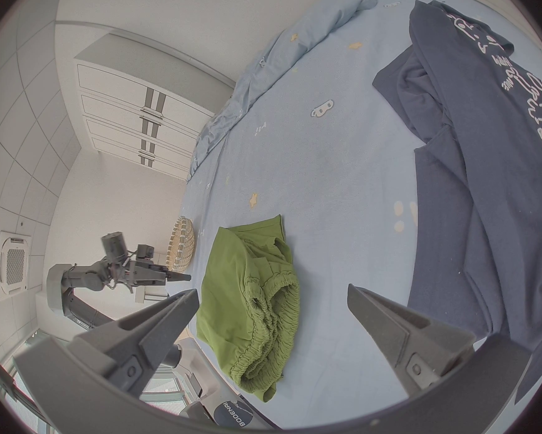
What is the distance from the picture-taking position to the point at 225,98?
132.5 centimetres

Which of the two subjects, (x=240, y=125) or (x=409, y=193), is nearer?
(x=409, y=193)

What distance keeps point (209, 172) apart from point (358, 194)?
773 millimetres

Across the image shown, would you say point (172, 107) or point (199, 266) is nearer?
point (199, 266)

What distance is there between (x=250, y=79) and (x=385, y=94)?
0.611 metres

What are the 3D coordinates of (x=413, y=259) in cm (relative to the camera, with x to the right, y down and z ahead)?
(13.4, 4.1, 12.0)

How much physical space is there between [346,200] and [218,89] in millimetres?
1774

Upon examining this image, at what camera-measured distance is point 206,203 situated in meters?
0.654

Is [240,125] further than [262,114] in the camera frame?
Yes

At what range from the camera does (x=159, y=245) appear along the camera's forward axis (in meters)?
2.697

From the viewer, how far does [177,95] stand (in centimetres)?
102.3

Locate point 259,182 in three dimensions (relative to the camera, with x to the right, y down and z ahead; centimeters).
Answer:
(-2.8, -8.0, 37.0)

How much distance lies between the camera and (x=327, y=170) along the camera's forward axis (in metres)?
0.227

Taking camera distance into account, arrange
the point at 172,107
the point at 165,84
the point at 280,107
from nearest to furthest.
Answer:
the point at 280,107 < the point at 165,84 < the point at 172,107

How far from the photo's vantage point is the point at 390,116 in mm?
163

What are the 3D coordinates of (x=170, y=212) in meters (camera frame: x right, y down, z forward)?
(-1.846, -0.076, 2.660)

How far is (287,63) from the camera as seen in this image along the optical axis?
16.62 inches

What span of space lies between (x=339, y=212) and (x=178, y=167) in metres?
2.498

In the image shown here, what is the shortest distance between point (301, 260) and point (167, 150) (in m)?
2.203

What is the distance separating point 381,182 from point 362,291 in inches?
5.54

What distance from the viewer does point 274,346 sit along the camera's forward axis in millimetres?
188

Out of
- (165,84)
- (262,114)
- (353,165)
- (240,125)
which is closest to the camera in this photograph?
(353,165)

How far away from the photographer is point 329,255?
0.634 feet
